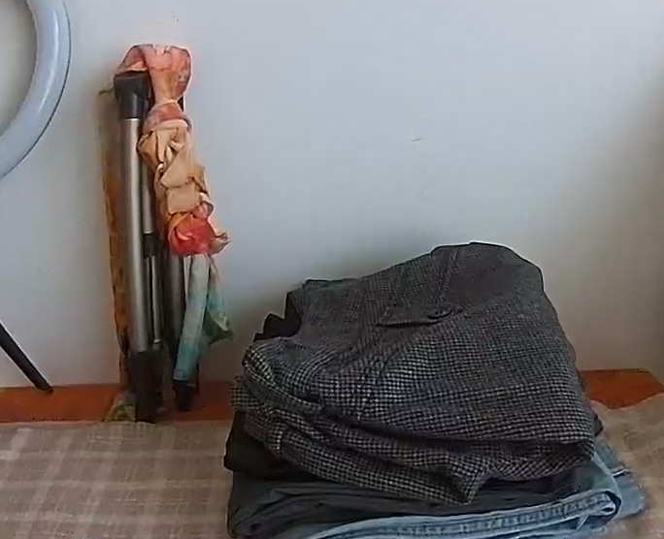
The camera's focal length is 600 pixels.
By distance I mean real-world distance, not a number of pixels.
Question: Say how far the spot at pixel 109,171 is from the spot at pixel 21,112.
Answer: 9.7cm

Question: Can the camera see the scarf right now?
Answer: yes

